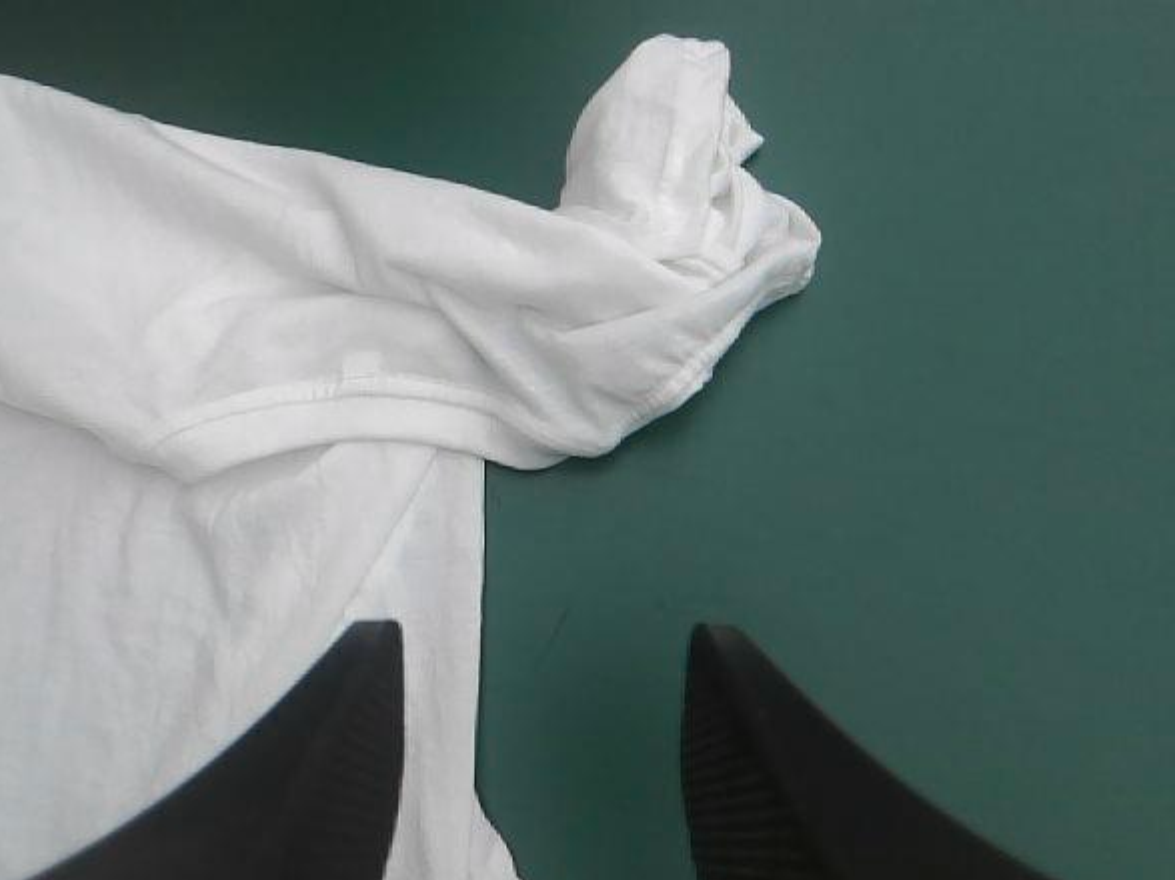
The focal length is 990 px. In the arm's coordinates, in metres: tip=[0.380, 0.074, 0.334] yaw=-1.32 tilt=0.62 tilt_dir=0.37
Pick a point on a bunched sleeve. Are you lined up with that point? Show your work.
Bunched sleeve: pixel (675, 141)
Spot straight below the gripper: (586, 689)
Gap right in the image ~ 0.034 m
Gap up in the image ~ 0.203 m
Image right, in the arm's axes = (cos(yaw), sin(yaw)) = (cos(-1.32), sin(-1.32)) = (0.248, -0.969)
Image up, in the arm's axes = (-sin(yaw), cos(yaw)) = (0.969, 0.248)
Move = gap right * image right + gap up * image up = 0.034 * (0.248, -0.969) + 0.203 * (0.969, 0.248) = (0.205, 0.017) m
New position = tip + move = (0.380, 0.074) + (0.205, 0.017) = (0.585, 0.091) m
Distance to move = sqrt(0.205**2 + 0.017**2) = 0.206 m
Lined up (within 0.02 m)? 0.206 >= 0.02, so no
